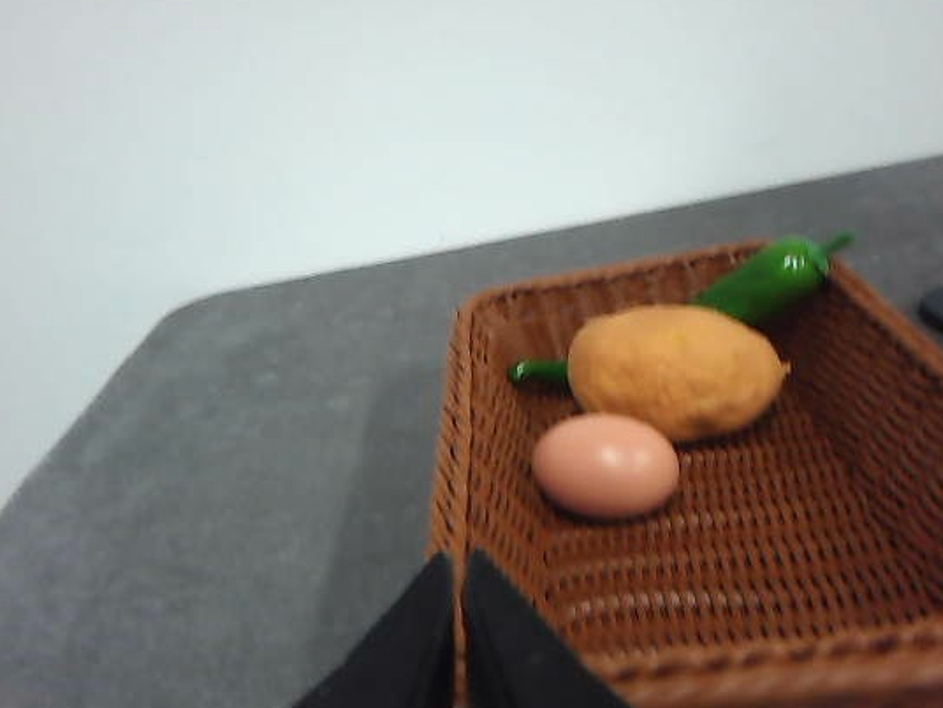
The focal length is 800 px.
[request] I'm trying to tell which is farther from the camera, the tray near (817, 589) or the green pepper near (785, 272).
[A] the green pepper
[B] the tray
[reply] A
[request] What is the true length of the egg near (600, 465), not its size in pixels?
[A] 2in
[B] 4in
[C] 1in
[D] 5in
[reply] A
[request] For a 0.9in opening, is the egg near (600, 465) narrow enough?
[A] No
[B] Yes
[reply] A
